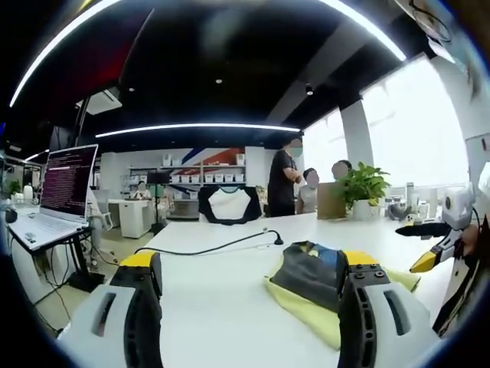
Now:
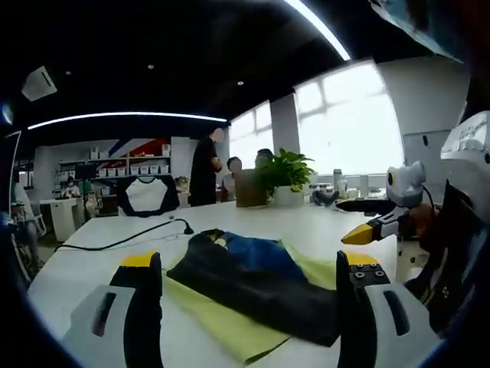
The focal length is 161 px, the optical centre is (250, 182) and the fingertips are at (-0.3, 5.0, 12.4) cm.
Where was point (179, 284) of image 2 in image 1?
[282, 289]
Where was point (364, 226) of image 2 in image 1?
[429, 254]
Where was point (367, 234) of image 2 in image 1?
[431, 262]
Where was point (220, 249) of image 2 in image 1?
[315, 259]
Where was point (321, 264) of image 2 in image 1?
[398, 275]
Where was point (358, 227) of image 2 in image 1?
[425, 254]
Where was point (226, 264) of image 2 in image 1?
[323, 273]
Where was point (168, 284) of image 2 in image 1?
[270, 288]
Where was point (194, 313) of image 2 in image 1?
[298, 313]
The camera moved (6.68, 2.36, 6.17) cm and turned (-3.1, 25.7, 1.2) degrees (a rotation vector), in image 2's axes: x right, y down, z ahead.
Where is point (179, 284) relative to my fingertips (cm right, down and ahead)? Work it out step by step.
Same point in image 1: (282, 289)
Lens distortion: too large to triangulate
Depth by eye ~ 21.0 cm
Right of the camera ~ -11.9 cm
Down from the camera ~ 17.2 cm
Offset = (right, down, depth) - fingertips = (-11.9, 17.2, 21.0) - (-0.3, 5.0, 12.4) = (-11.6, 12.2, 8.6) cm
If I closed now, would that point be between the fingertips? no
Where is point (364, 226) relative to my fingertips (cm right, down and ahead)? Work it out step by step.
Same point in image 1: (429, 254)
Lens distortion: too large to triangulate
Depth by eye ~ 18.5 cm
Right of the camera ~ 16.5 cm
Down from the camera ~ 6.5 cm
Offset = (right, down, depth) - fingertips = (16.5, 6.5, 18.5) - (-0.3, 5.0, 12.4) = (16.8, 1.5, 6.1) cm
If I closed now, would that point be between the fingertips? no
